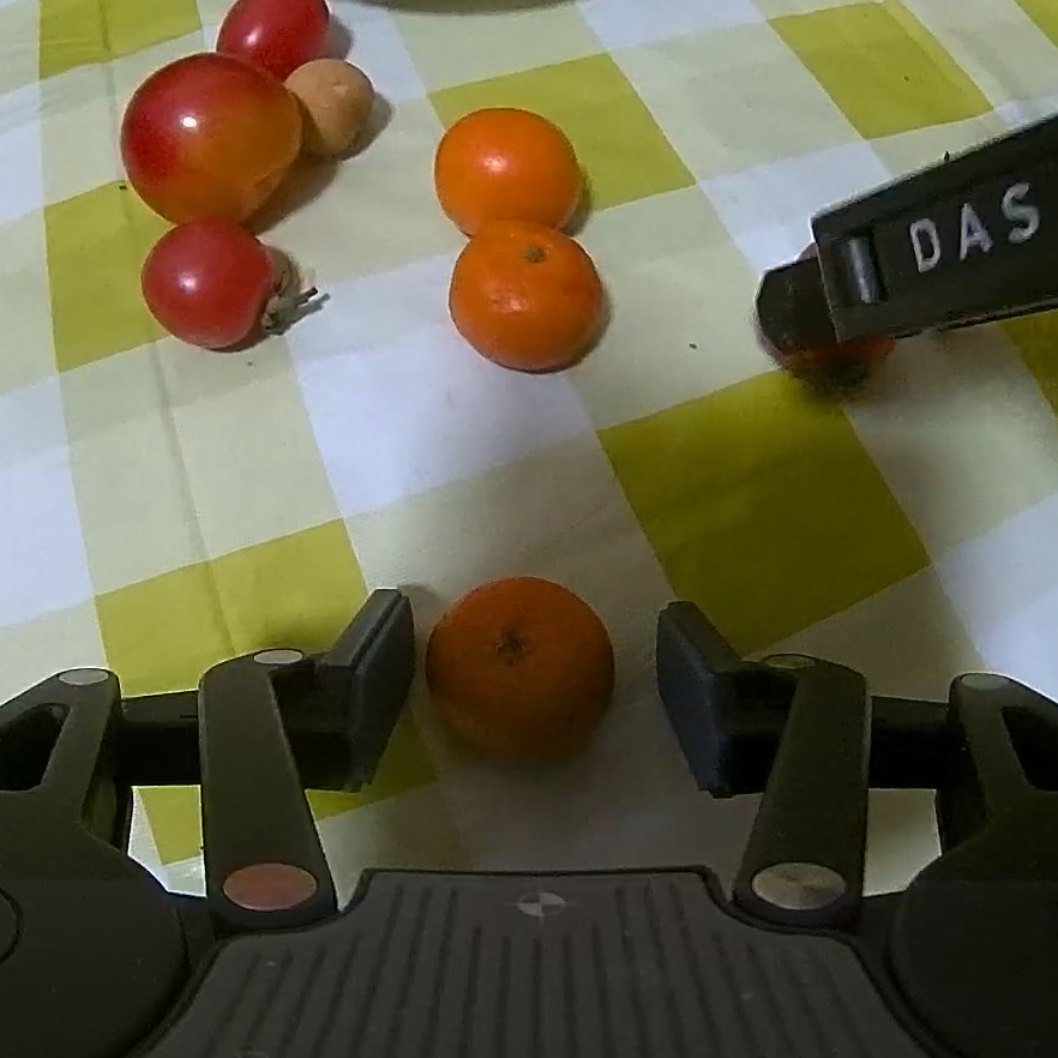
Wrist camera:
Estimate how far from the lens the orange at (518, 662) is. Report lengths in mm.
140 mm
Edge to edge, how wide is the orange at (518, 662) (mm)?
31 mm
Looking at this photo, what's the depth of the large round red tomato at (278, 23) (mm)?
218 mm
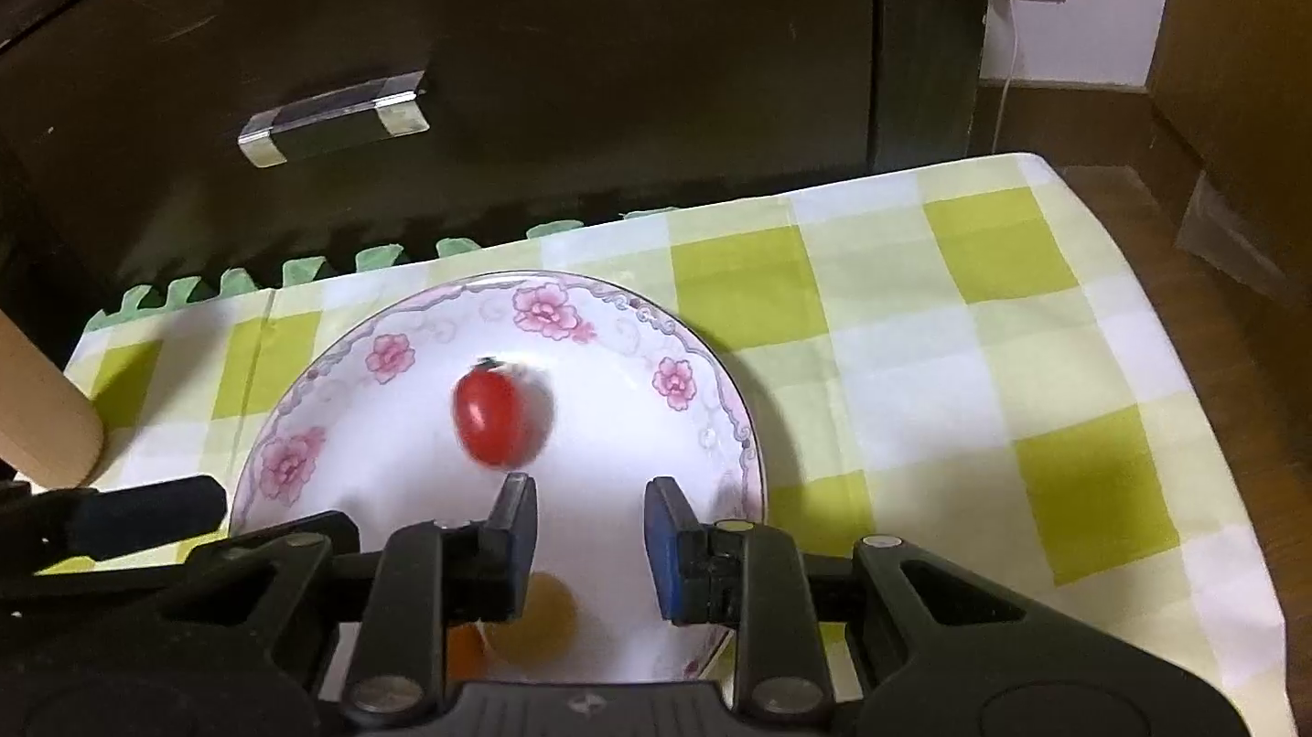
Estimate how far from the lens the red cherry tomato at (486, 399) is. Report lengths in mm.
234 mm
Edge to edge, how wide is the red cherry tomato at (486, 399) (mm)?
25 mm
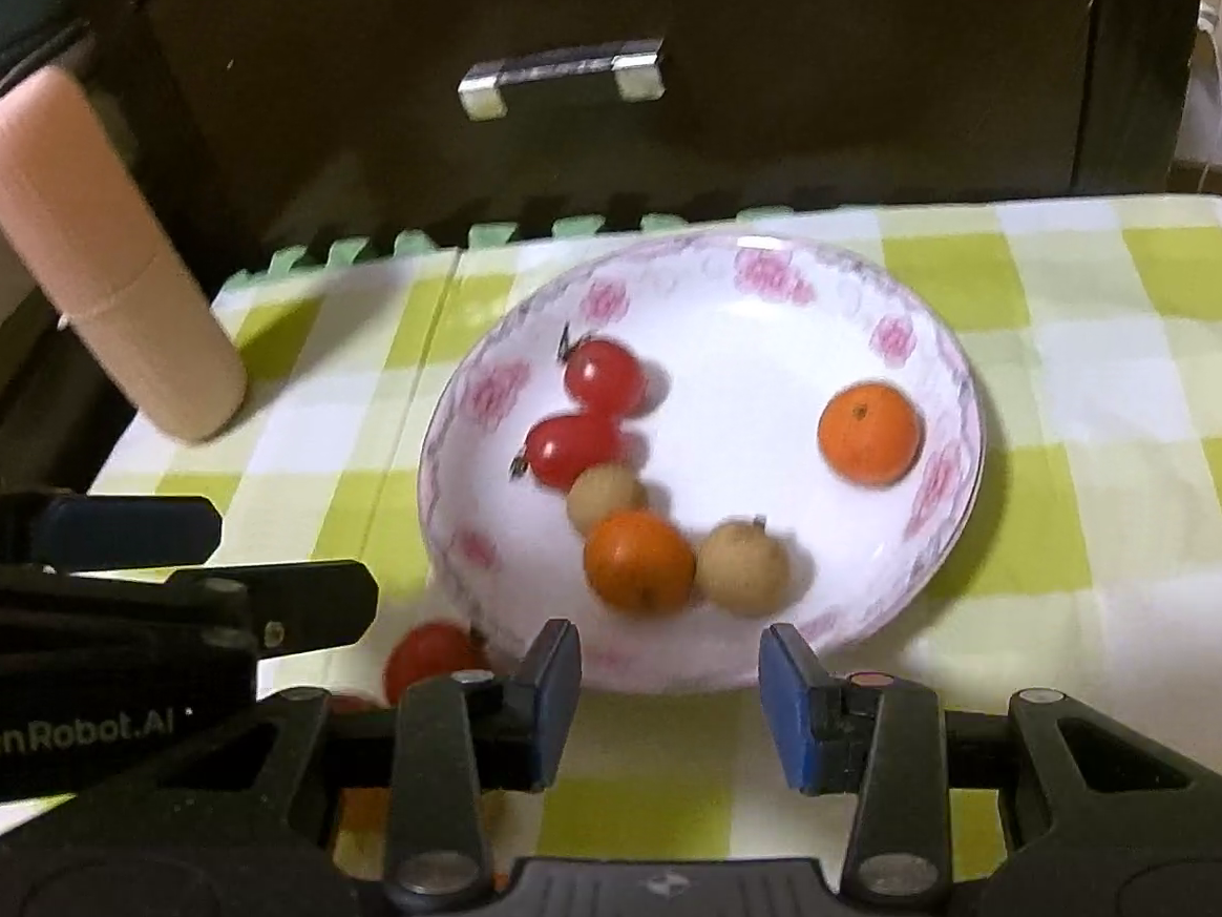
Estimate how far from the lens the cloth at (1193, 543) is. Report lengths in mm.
215 mm
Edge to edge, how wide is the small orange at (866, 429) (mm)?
33 mm
